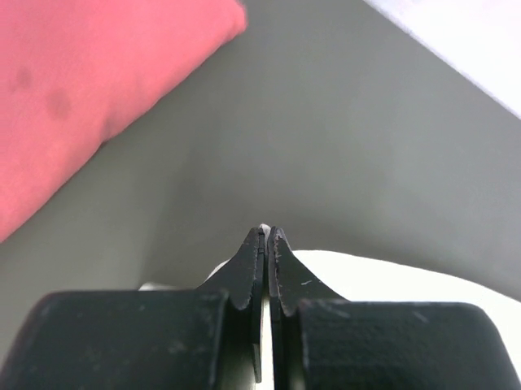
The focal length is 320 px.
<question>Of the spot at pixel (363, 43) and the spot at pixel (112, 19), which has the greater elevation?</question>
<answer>The spot at pixel (112, 19)</answer>
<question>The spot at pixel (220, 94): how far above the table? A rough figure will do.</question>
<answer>~0 inches</answer>
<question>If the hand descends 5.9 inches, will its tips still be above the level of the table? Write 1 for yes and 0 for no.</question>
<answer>0</answer>
